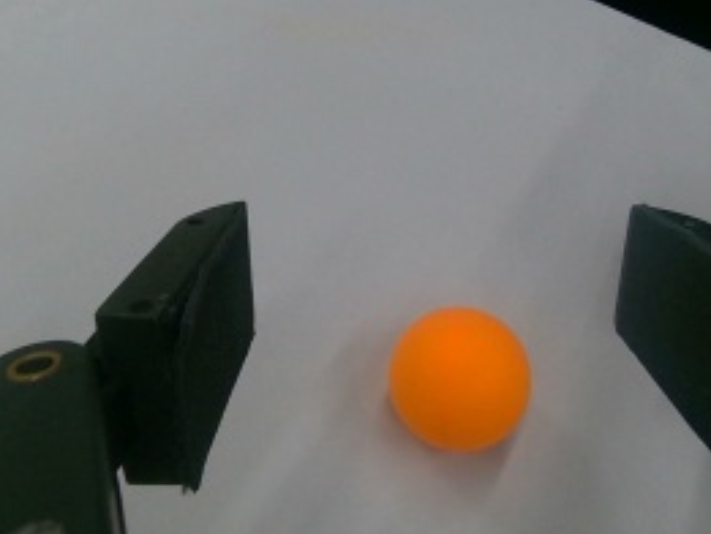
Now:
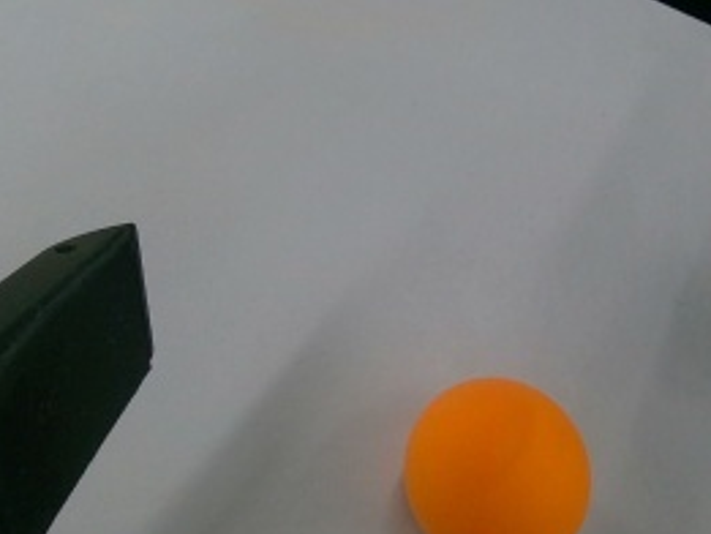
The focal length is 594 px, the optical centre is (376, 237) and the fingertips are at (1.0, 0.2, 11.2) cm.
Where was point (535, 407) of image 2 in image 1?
[491, 329]
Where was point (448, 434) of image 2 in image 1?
[422, 349]
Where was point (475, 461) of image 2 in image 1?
[442, 366]
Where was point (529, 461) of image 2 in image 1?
[483, 365]
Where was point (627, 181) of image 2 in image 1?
[576, 163]
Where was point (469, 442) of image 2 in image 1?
[438, 353]
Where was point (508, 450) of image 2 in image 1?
[468, 361]
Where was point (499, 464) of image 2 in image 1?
[462, 371]
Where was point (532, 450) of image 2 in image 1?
[485, 357]
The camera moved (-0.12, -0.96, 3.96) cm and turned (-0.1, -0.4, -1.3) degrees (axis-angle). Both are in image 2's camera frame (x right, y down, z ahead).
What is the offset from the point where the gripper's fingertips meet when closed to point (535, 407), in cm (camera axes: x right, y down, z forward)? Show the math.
Match in image 1: (491, 329)
Lens distortion: small
Corrected for the turn = (491, 329) rotated by (0.1, 0.4, 1.3) degrees = (493, 331)
Parallax in y = 331 - 407 = -76 px
Pixels from centre = 331 - 237 = 94 px
Depth = (focal length × move down - pixels from centre × move ahead) / parallax = (594 × (-0.96) - 94 × 3.96) / (-76) = (-570.24 - 372.24) / (-76) = -942.48 / (-76) = 12.4 cm
Right of the camera = (x - centre x) × depth / focal length = (535 - 376) × 12.4 / 594 = 3.3 cm
Down from the camera = (y - centre y) × depth / focal length = (407 - 237) × 12.4 / 594 = 3.5 cm
Offset = (right, down, depth) - fingertips = (3.3, 3.5, 12.4) - (1.0, 0.2, 11.2) = (2.3, 3.3, 1.2) cm
Between the fingers? no
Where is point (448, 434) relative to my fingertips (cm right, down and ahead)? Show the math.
Match in image 1: (422, 349)
Lens distortion: small
Corrected for the turn = (422, 349) rotated by (0.1, 0.4, 1.3) degrees = (424, 349)
Parallax in y = 349 - 434 = -85 px
Pixels from centre = 349 - 237 = 112 px
Depth = (focal length × move down - pixels from centre × move ahead) / parallax = (594 × (-0.96) - 112 × 3.96) / (-85) = (-570.24 - 443.52) / (-85) = -1013.76 / (-85) = 11.9 cm
Right of the camera = (x - centre x) × depth / focal length = (448 - 376) × 11.9 / 594 = 1.4 cm
Down from the camera = (y - centre y) × depth / focal length = (434 - 237) × 11.9 / 594 = 3.9 cm
Offset = (right, down, depth) - fingertips = (1.4, 3.9, 11.9) - (1.0, 0.2, 11.2) = (0.4, 3.7, 0.7) cm
Between the fingers? no
